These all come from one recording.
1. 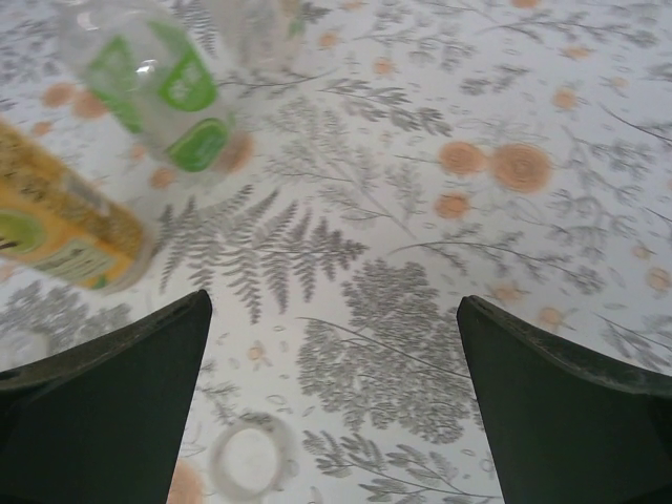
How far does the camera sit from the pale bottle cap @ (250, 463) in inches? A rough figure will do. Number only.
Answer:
9
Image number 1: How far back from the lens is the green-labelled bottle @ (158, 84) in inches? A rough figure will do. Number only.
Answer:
9
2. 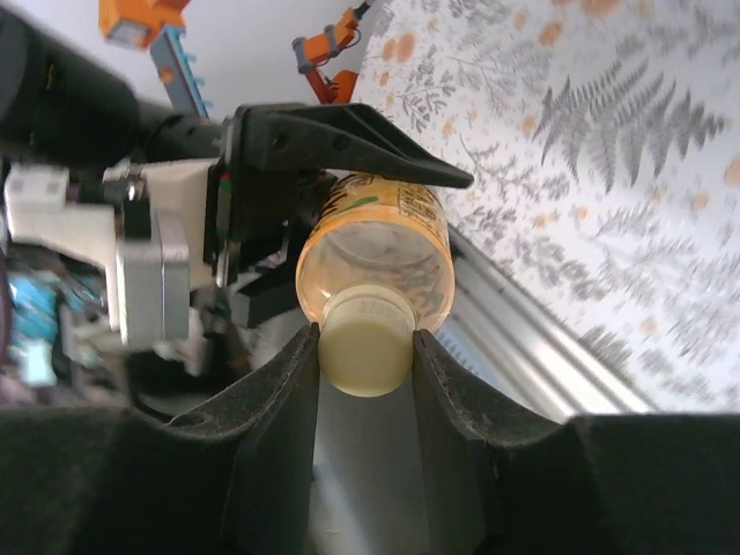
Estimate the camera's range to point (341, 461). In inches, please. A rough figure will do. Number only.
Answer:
28
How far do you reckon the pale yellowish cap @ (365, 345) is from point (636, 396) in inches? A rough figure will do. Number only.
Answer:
12
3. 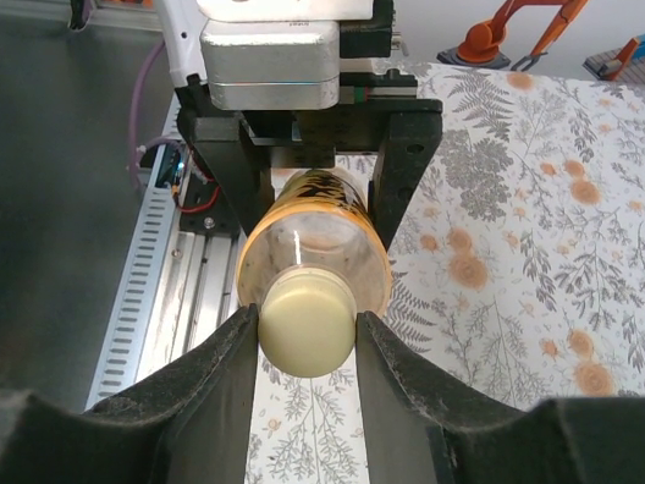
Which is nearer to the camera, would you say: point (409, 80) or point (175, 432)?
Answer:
point (175, 432)
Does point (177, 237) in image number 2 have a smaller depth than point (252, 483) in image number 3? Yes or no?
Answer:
Yes.
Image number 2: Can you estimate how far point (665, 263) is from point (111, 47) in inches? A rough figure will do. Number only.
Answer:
27
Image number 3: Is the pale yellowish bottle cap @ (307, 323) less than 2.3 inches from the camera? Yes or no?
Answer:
No.
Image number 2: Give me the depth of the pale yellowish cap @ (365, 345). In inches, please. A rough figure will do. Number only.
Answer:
5
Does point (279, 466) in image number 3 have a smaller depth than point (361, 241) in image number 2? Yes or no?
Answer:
No.
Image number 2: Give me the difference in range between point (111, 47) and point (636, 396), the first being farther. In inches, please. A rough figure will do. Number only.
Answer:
10
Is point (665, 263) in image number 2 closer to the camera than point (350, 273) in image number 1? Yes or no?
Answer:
No.
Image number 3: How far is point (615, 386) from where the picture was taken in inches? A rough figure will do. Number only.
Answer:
20
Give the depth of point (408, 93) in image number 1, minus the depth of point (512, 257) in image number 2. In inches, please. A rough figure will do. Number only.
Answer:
-5
